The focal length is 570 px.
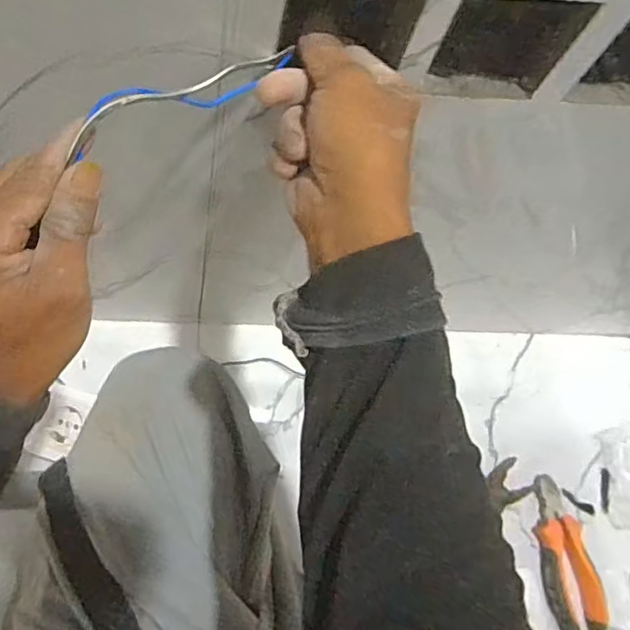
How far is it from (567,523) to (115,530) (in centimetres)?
51.3

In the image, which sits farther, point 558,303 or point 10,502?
point 558,303

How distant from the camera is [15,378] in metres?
0.251

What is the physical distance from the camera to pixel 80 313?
0.259 metres

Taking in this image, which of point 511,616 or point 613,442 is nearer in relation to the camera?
point 511,616

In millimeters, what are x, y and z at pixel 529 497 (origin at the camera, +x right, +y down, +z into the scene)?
(239, 205, 751)

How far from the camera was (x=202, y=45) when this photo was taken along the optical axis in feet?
0.979

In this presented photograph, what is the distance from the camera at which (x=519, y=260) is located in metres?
0.827

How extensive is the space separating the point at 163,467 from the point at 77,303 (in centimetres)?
31.0

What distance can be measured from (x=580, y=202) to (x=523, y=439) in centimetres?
38.7

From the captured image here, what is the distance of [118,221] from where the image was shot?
1.551ft

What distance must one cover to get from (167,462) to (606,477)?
1.783 feet

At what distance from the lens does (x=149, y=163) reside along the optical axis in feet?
1.288

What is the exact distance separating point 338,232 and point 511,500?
559 millimetres

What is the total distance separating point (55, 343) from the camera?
0.833 ft

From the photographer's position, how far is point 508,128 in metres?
0.945

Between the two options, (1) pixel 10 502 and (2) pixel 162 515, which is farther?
(1) pixel 10 502

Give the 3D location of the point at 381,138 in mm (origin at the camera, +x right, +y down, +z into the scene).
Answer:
(31, -89, 285)

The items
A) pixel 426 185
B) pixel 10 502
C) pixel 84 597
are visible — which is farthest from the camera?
pixel 426 185

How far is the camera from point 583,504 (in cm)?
77.0

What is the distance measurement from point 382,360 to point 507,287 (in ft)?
1.953

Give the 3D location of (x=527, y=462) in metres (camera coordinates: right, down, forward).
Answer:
(0.245, 0.170, 0.770)

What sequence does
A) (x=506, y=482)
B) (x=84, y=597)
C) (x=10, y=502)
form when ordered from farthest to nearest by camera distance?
(x=506, y=482)
(x=10, y=502)
(x=84, y=597)
